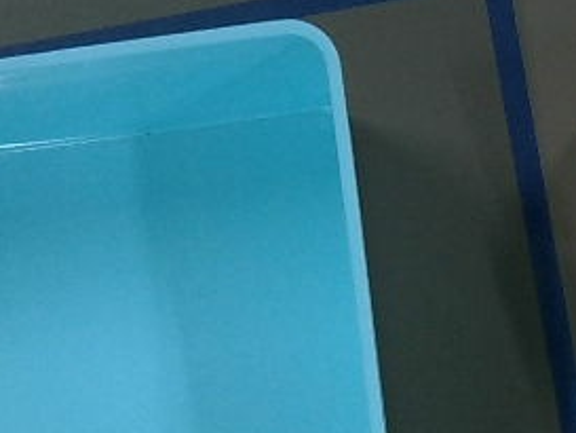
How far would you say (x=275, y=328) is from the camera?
0.40 m

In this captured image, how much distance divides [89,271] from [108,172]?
41mm

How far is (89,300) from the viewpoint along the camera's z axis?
410 mm

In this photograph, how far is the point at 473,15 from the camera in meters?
0.39

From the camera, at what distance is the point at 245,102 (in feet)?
1.23

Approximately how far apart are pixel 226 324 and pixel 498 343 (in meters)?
0.11

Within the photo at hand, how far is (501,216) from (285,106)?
95mm

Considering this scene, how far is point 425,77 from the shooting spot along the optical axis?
1.276 feet

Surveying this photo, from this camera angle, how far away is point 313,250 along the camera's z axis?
395mm

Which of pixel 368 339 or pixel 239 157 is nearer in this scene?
pixel 368 339

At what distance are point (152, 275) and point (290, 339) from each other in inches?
2.42

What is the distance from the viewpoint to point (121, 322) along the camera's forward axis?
40.7 centimetres

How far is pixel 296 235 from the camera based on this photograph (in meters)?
0.40

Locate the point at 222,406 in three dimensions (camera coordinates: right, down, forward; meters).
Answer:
(-0.026, 0.076, 0.399)

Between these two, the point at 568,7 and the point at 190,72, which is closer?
the point at 190,72

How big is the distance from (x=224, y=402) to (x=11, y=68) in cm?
16.0

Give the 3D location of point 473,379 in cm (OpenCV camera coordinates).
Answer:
(7.3, 6.5, 38.3)

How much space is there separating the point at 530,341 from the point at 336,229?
89 mm

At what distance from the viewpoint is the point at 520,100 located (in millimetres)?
382

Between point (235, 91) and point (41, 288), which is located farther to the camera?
point (41, 288)

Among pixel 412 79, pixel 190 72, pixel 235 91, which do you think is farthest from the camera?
pixel 412 79

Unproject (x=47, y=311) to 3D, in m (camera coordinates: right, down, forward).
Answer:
(-0.097, 0.039, 0.413)

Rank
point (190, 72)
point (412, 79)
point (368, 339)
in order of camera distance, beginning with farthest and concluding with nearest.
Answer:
point (412, 79)
point (190, 72)
point (368, 339)
